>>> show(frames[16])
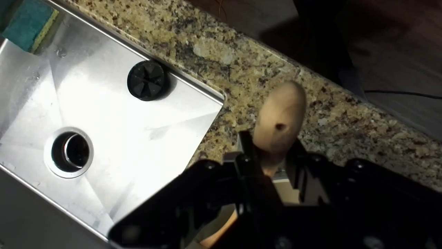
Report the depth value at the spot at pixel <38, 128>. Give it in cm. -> Roughly 56 centimetres from the viewpoint.
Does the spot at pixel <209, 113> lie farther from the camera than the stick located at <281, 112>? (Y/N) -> Y.
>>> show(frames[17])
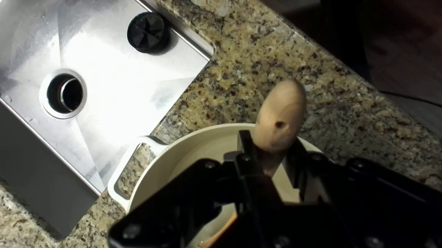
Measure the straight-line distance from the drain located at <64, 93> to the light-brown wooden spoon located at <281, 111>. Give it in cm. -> The distance is about 60 centimetres.
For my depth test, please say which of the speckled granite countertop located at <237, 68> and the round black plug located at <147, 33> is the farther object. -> Looks like the round black plug.
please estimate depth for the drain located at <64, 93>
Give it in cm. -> Its depth is about 58 centimetres.
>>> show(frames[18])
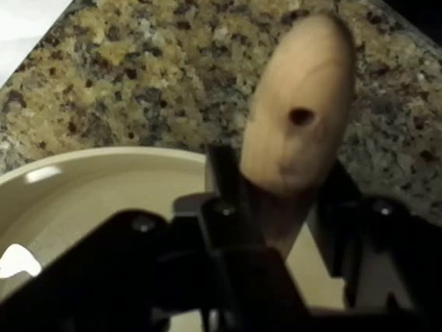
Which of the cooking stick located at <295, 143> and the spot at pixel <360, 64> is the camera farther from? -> That's the spot at pixel <360, 64>.
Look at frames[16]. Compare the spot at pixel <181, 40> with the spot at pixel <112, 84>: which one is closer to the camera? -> The spot at pixel <181, 40>, by the look of it.
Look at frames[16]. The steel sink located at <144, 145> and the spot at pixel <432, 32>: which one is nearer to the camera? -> Pretty sure it's the steel sink located at <144, 145>.
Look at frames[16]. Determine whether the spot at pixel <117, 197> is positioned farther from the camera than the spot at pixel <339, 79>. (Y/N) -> N.
